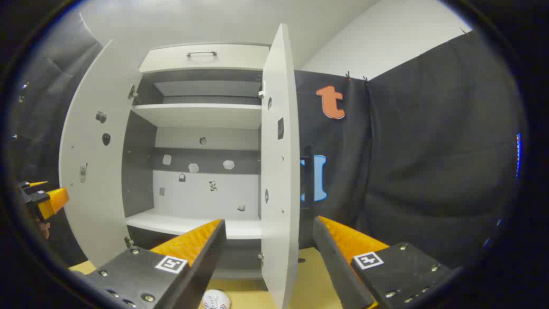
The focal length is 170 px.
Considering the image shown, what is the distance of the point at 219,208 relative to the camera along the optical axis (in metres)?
0.698

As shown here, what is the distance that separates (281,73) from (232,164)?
0.541 m

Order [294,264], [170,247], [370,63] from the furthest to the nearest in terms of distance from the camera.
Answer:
[370,63], [294,264], [170,247]

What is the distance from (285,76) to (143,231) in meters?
0.751

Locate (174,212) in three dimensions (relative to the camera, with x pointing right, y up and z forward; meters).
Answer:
(-0.456, -0.310, 0.640)

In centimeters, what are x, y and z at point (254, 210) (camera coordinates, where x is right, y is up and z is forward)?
(-8.7, -29.1, 73.2)

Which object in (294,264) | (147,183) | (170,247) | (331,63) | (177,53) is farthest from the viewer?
(331,63)

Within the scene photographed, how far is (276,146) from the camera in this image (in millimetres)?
309

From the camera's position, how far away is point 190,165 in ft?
2.257

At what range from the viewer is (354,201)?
40.44 inches

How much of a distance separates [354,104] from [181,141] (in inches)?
43.90

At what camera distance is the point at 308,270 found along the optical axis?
0.679 metres

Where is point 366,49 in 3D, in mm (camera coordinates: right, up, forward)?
(859, 1078, 1096)

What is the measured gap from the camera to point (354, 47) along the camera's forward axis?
1.234 meters

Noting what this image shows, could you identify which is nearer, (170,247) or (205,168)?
(170,247)

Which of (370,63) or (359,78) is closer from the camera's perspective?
(370,63)

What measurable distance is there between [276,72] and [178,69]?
0.381 m

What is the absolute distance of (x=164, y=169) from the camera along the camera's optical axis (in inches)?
25.71

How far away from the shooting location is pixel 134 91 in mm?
389

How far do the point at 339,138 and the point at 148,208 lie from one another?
1161mm

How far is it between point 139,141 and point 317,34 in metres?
2.211

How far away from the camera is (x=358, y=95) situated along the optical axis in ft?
3.530

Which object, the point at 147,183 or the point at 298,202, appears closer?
the point at 298,202
